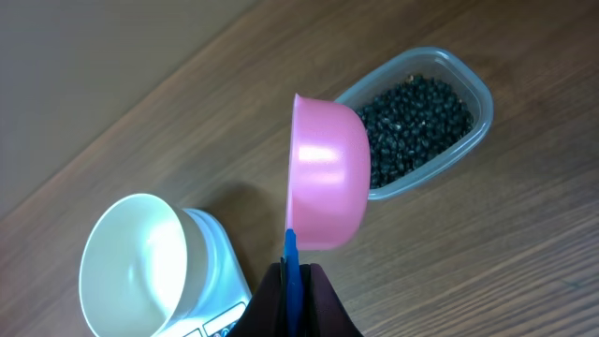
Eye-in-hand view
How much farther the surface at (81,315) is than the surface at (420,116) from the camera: 18.0 cm.
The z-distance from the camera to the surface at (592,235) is 27.4 cm.
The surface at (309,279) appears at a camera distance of 7.9 cm.
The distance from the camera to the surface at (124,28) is 44.4 cm.
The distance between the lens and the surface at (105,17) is 42.0 cm.
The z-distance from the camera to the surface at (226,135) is 46.5 cm.
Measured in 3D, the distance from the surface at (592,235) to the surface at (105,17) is 61.9 cm.
